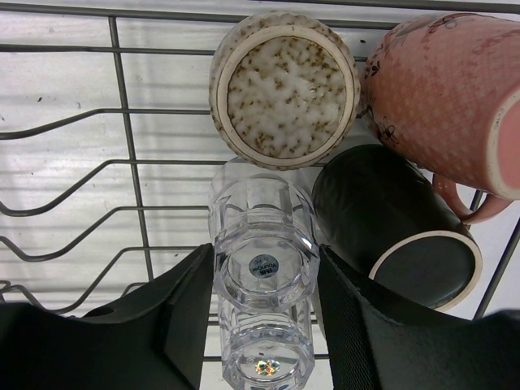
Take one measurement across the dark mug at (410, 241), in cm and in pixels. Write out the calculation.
Physical span ≈ 9.7 cm
Edges: (326, 165), (467, 293)
Span in pixels = √((467 - 326)² + (293 - 165)²) = 190 px
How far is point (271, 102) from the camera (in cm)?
13.7
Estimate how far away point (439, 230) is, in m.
0.124
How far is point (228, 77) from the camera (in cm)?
13.0
